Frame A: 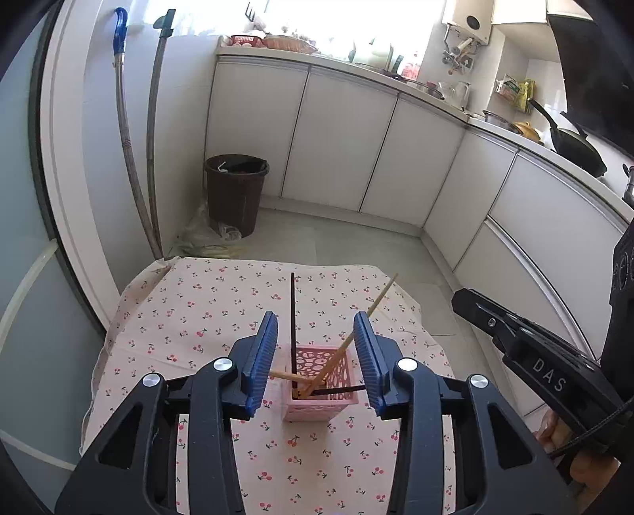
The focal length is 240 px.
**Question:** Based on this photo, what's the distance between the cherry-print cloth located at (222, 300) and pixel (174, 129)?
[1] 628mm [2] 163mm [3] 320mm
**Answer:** 1

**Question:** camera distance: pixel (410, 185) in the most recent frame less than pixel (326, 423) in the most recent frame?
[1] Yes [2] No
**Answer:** 2

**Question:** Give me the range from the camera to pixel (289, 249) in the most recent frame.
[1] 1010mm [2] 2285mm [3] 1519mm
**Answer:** 1

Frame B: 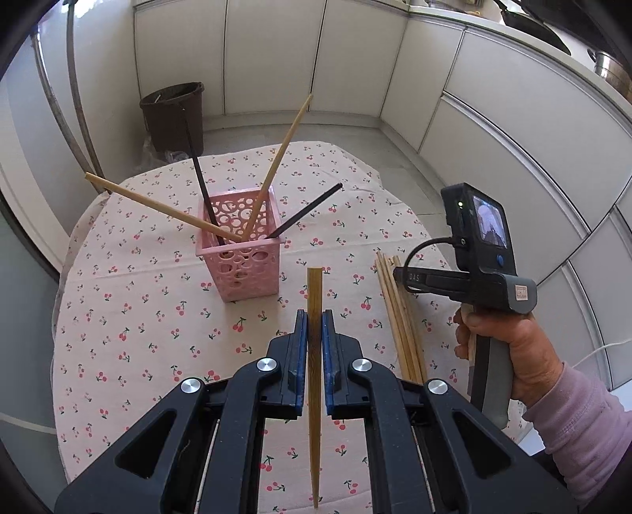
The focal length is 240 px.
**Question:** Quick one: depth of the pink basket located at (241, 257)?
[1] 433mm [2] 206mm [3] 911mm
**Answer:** 2

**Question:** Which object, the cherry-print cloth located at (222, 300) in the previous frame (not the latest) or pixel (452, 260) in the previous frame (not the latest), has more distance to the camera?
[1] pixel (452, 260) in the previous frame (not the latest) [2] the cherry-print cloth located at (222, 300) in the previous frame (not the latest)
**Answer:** 1

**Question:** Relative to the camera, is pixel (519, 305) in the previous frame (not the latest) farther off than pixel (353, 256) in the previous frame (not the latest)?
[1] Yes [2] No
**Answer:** 2

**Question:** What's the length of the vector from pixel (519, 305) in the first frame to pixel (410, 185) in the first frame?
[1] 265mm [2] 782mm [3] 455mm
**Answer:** 2

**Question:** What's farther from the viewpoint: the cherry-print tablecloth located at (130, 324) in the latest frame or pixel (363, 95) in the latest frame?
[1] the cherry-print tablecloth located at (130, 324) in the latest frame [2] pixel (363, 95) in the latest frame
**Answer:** 2

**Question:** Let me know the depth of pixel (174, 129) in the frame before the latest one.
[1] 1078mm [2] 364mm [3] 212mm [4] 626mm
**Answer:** 4

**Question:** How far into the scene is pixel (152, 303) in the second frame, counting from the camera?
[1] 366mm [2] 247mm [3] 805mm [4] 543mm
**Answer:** 2

